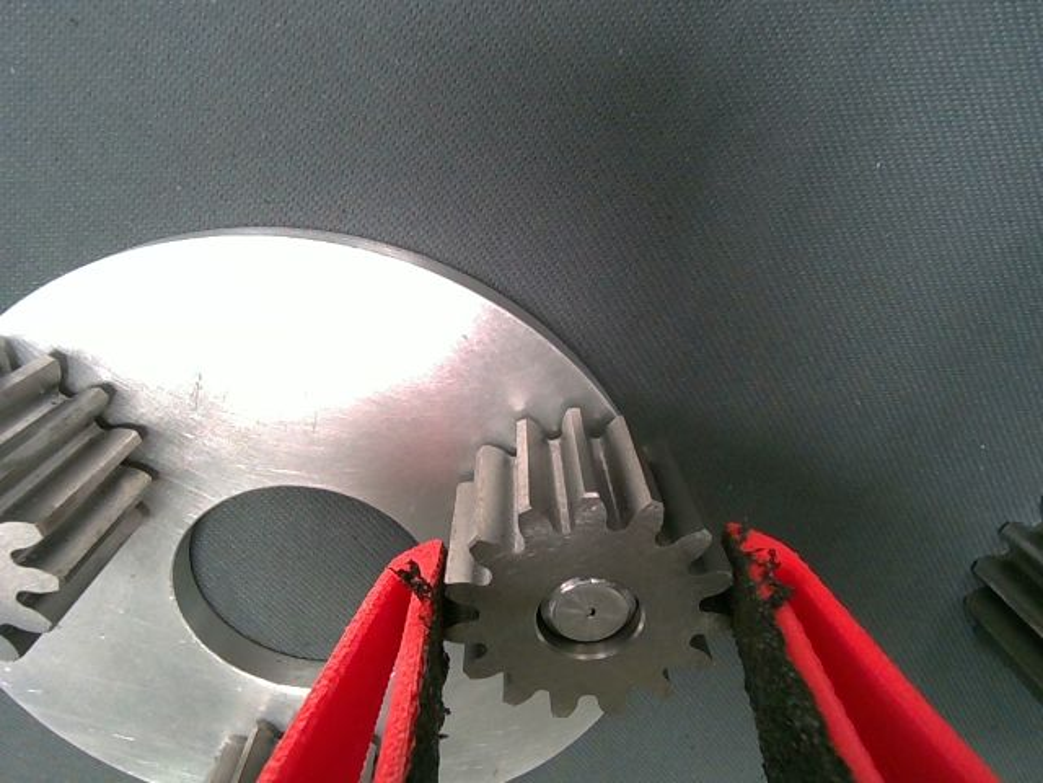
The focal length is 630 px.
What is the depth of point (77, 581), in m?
0.09
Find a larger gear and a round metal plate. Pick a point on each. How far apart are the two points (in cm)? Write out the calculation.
Larger gear: pixel (580, 571), depth ≈ 8.3 cm
Round metal plate: pixel (346, 366), depth ≈ 10.2 cm
Gap in the image plane ≈ 4.6 cm
Depth gap = 10.2 - 8.3 = 1.9 cm
Distance = sqrt(gap in the image plane^2 + depth gap^2) = sqrt(4.6^2 + 1.9^2) = 5.0 cm
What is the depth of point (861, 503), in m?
0.13
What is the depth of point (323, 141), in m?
0.09
